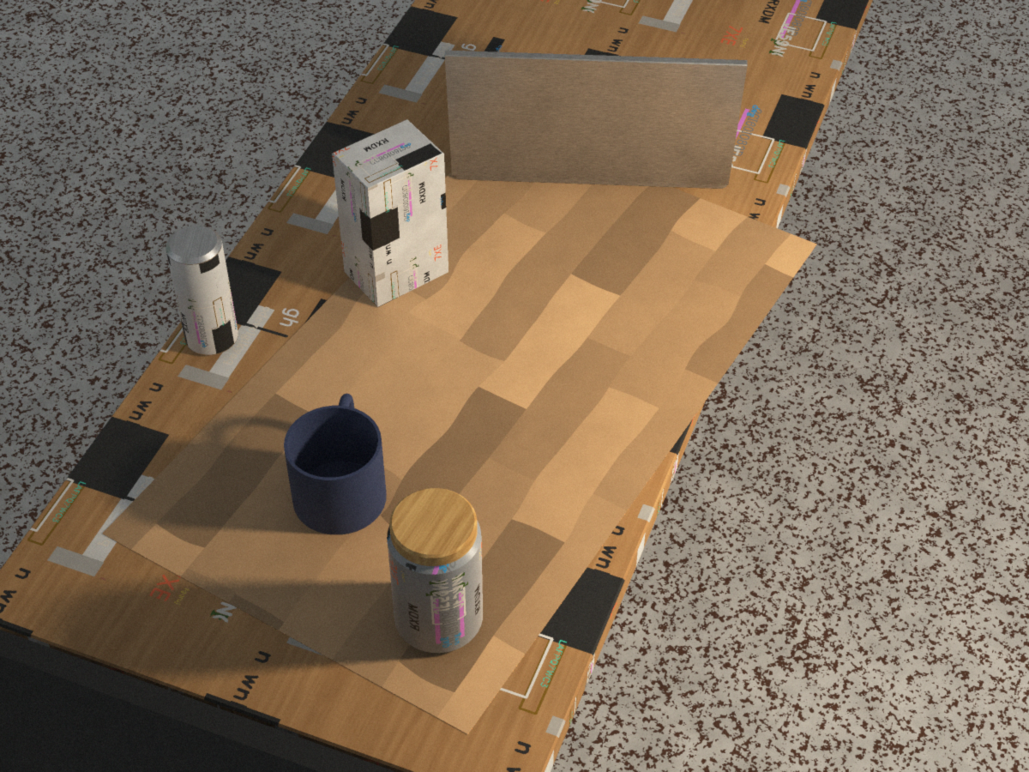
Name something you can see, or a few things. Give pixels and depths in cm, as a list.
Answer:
- can [202,289]: 158.9 cm
- mug [332,455]: 155.9 cm

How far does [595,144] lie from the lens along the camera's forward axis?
177.5cm

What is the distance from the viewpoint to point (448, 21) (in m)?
2.033

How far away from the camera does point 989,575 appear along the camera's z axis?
2412mm

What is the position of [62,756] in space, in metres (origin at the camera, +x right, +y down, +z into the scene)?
(-0.372, 0.304, 1.366)

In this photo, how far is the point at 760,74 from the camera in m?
1.965

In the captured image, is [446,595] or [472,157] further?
[472,157]

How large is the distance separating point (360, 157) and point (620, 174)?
0.332 m

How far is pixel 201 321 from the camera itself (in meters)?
1.620

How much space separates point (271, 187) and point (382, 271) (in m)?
1.353

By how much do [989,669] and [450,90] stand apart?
1.167 meters

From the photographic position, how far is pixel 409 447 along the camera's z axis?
158.2cm

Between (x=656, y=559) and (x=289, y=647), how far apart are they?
1074 mm

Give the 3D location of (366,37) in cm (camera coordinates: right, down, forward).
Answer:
(-29.1, -68.5, 326.6)

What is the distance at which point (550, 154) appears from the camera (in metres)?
1.793

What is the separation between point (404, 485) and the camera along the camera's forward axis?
1551 mm

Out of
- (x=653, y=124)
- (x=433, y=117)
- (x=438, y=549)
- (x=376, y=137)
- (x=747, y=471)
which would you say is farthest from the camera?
(x=747, y=471)

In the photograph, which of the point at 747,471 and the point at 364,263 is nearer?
the point at 364,263
